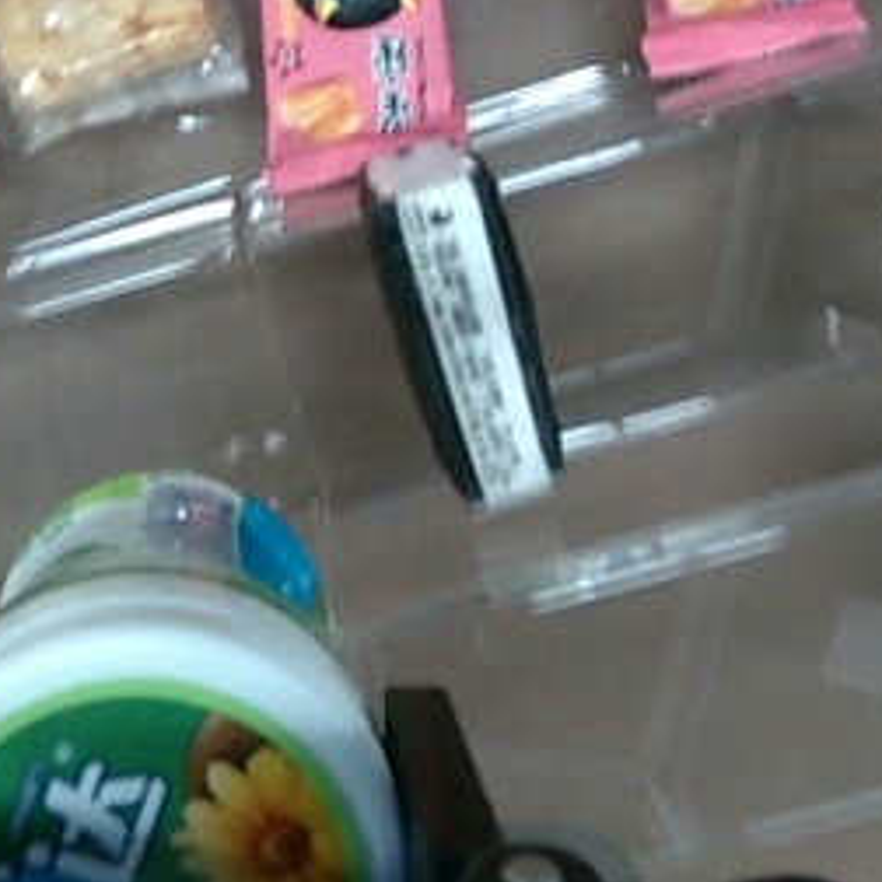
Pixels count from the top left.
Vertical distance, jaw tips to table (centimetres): 28.4
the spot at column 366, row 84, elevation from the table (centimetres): 6.3
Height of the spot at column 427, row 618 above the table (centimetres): 0.0
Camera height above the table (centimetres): 42.5
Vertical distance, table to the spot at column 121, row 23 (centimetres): 5.5
